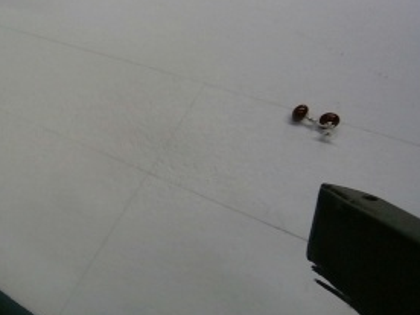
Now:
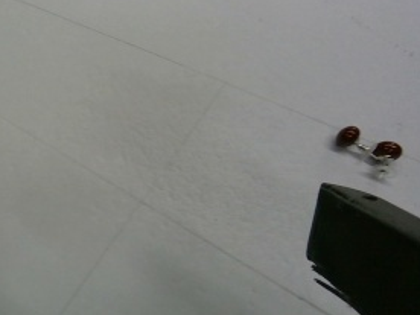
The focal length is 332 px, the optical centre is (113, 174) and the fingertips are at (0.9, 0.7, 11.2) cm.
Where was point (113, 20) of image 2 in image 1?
[112, 44]
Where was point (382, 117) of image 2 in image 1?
[324, 98]
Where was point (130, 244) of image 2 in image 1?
[143, 203]
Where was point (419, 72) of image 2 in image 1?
[348, 65]
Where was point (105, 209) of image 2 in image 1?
[120, 180]
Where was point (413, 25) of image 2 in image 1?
[341, 33]
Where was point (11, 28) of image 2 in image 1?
[29, 55]
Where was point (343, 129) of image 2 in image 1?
[296, 108]
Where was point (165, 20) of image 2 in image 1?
[153, 42]
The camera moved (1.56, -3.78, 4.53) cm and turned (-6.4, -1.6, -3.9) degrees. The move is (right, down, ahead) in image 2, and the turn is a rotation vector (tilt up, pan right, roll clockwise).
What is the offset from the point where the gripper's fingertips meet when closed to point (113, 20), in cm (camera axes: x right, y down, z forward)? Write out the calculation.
Same point in image 1: (112, 44)
Lens distortion: small
Without the rotation = (112, 44) rotated by (6.4, 1.6, 3.9) degrees = (132, 0)
Disparity in y = 0 - 20 = -20 px
Pixels from centre = 0 - 174 = -174 px
Depth = (focal length * move down - pixels from centre * move ahead) / disparity = (332 * (-3.78) - (-174) * 4.53) / (-20) = (-1254.96 - (-788.22)) / (-20) = -466.74 / (-20) = 23.3 cm
Right of the camera = (x - centre x) * depth / focal length = (113 - 113) * 23.3 / 332 = 0.0 cm
Down from the camera = (y - centre y) * depth / focal length = (20 - 174) * 23.3 / 332 = -10.8 cm
Offset = (right, down, depth) - fingertips = (0.0, -10.8, 23.3) - (0.9, 0.7, 11.2) = (-0.9, -11.5, 12.1) cm
Between the fingers? no
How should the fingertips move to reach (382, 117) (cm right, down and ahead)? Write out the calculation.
Same point in image 1: (324, 98)
Lens distortion: small
Without the rotation = (324, 98) rotated by (6.4, 1.6, 3.9) degrees = (350, 72)
Disparity in y = 72 - 117 = -45 px
Pixels from centre = 72 - 174 = -102 px
Depth = (focal length * move down - pixels from centre * move ahead) / disparity = (332 * (-3.78) - (-102) * 4.53) / (-45) = (-1254.96 - (-462.06)) / (-45) = -792.9 / (-45) = 17.6 cm
Right of the camera: about 14.5 cm
Down from the camera: about -3.0 cm
Offset = (right, down, depth) - fingertips = (14.5, -3.0, 17.6) - (0.9, 0.7, 11.2) = (13.6, -3.7, 6.4) cm
Between the fingers? no
